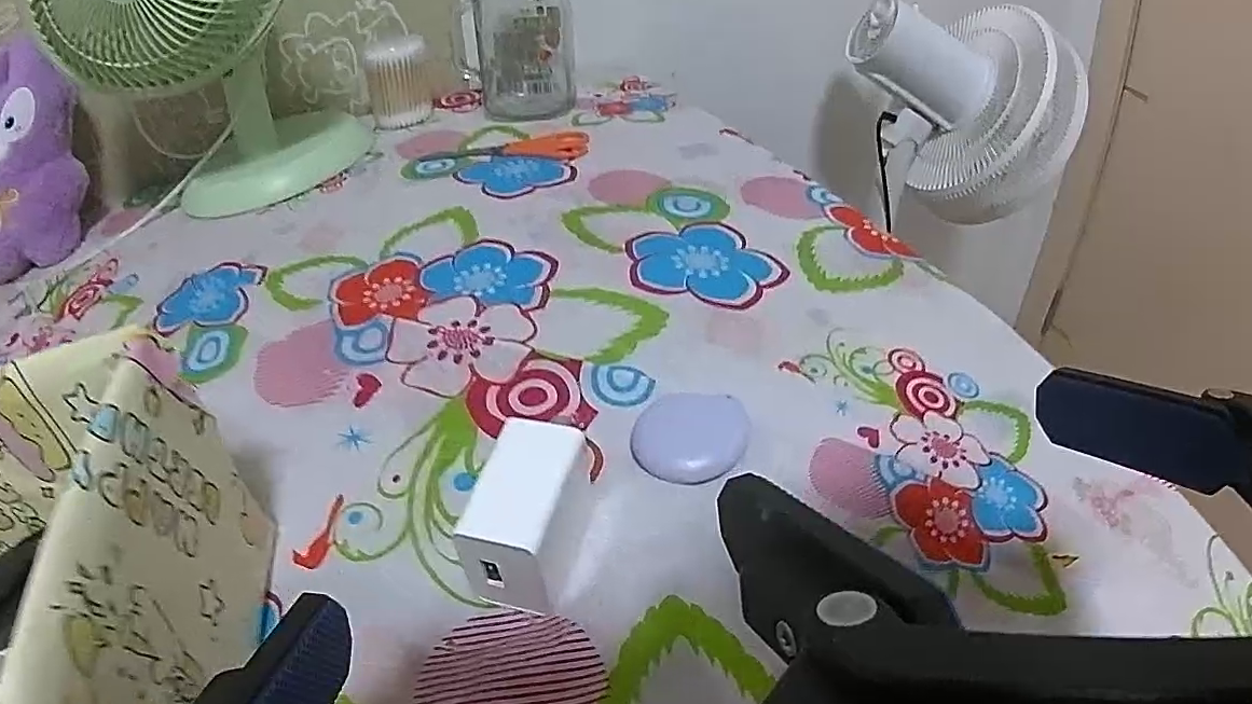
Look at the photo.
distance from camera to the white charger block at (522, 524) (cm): 18
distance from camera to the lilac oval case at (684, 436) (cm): 24
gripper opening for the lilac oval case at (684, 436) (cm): 4
